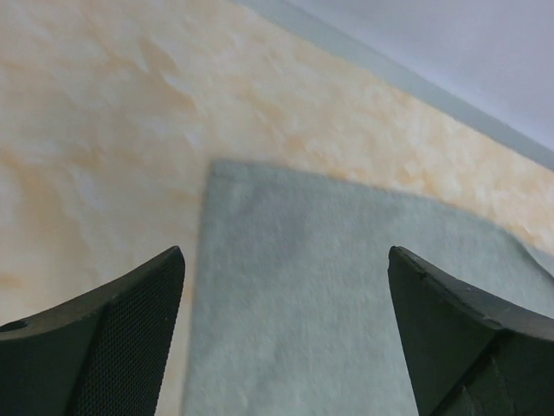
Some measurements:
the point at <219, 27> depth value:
23.9 cm
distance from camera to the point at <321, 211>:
25.2 cm
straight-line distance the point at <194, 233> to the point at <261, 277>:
4.9 cm
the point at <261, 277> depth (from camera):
23.2 cm
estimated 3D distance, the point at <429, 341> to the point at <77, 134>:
19.5 cm
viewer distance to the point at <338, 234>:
25.5 cm
